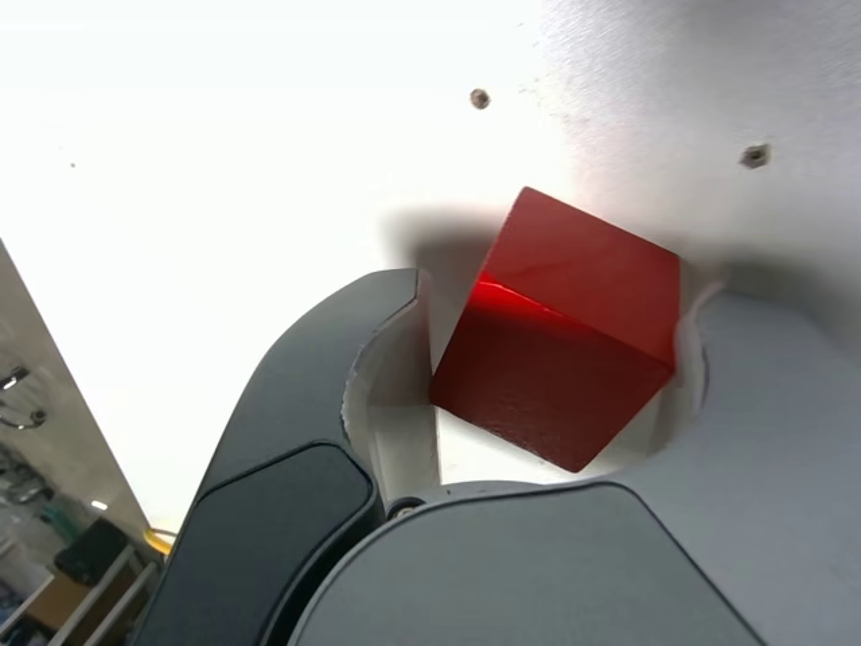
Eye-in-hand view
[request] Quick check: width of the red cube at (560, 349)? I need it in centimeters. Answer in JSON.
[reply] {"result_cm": 4.0}
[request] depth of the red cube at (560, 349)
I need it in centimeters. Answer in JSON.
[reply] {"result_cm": 10.1}
